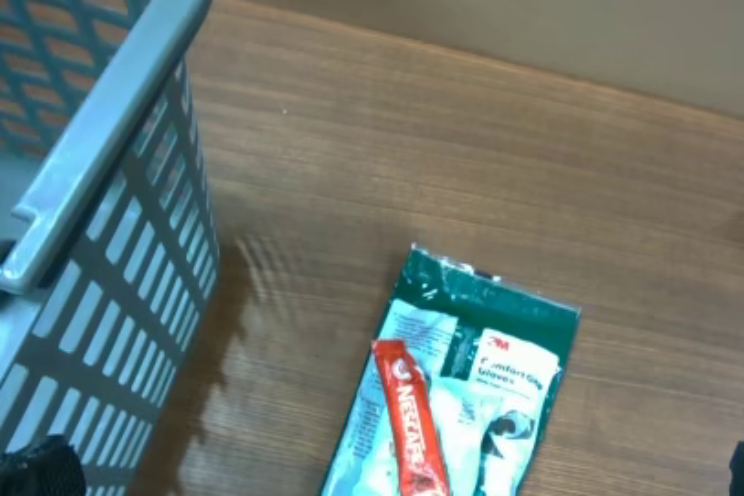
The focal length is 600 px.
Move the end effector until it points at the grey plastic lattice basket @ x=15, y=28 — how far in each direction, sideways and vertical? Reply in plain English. Roughly 23.8 cm left and 4.1 cm up.
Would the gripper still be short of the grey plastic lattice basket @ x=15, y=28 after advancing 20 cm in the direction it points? yes
